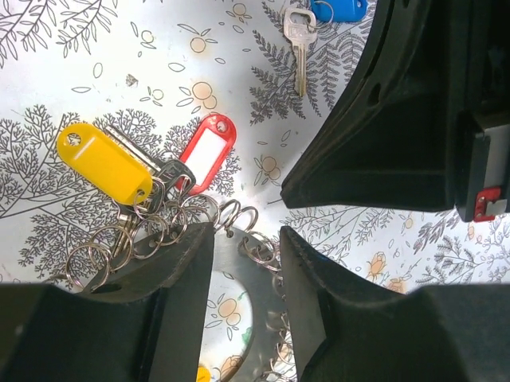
From the camera's viewpoint, the farther of the yellow-tagged key at column 84, row 146 and the blue key at column 353, row 13 is the blue key.
From the image, the width of the yellow-tagged key at column 84, row 146 is estimated at 2.1 cm.
The distance between the lens and the silver key at column 301, row 35 is 19.6 cm.
The distance of the yellow-tagged key at column 84, row 146 from the blue key at column 353, row 13 is about 18.9 cm.
The object referred to as the yellow-tagged key at column 84, row 146 is roughly 4.9 cm long.
